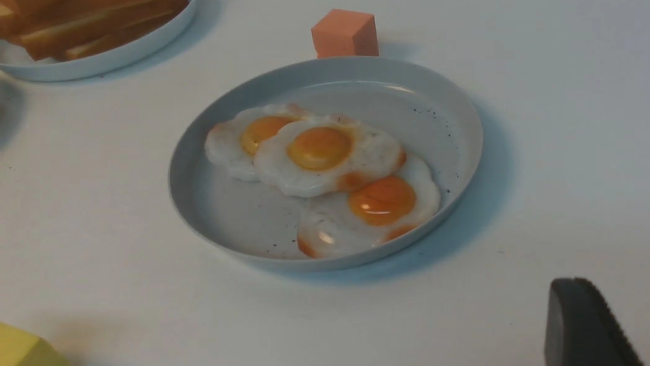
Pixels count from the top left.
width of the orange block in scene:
4.7 cm
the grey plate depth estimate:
38.0 cm
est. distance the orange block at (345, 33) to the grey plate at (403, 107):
6.9 cm
